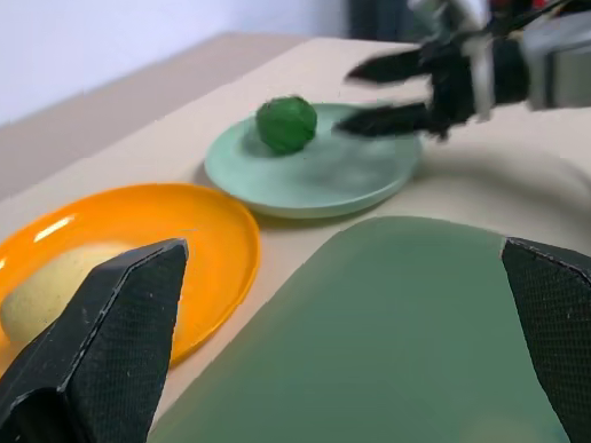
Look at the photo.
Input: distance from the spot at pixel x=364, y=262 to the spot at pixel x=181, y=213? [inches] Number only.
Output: 6.2
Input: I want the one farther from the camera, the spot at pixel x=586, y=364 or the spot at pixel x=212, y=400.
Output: spot at pixel x=212, y=400
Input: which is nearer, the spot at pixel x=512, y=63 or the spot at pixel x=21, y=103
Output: spot at pixel x=512, y=63
